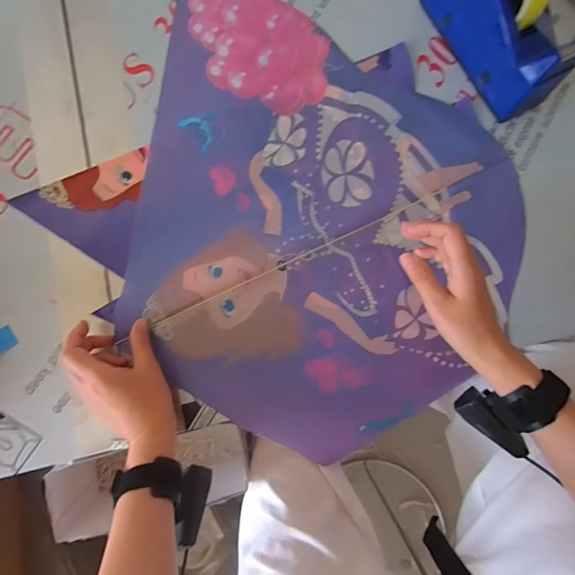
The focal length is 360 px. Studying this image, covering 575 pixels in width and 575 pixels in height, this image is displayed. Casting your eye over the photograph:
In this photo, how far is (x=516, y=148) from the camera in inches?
18.16

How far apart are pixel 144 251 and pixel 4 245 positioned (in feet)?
0.52

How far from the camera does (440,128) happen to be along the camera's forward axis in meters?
0.46

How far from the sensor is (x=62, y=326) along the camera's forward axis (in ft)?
1.38

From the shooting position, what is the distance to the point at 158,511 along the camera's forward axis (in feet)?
1.05

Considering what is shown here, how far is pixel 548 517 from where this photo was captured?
0.34m

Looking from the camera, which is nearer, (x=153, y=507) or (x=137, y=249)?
(x=153, y=507)

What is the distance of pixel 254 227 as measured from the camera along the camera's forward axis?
1.445ft

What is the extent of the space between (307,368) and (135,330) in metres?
0.19

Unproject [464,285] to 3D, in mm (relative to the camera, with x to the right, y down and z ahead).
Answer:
(160, -3, 318)

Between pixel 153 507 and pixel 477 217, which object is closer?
pixel 153 507

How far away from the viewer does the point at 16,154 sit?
45.5 cm

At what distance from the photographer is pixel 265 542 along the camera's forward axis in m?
0.39

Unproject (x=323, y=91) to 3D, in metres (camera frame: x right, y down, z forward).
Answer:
(0.048, -0.254, 0.466)

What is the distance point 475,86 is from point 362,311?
33.4 centimetres

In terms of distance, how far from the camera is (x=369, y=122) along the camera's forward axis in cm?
46.1

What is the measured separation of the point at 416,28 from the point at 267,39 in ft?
0.67

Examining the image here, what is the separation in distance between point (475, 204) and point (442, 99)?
14.9 cm

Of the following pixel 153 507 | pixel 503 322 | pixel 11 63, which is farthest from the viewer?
pixel 11 63

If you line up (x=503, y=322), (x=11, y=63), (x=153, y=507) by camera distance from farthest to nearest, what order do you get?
(x=11, y=63) > (x=503, y=322) > (x=153, y=507)

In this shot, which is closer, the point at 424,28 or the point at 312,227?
the point at 312,227

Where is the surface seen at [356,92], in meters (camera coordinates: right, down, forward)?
(0.092, -0.256, 0.469)

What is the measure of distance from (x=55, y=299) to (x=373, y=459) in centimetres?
73.1
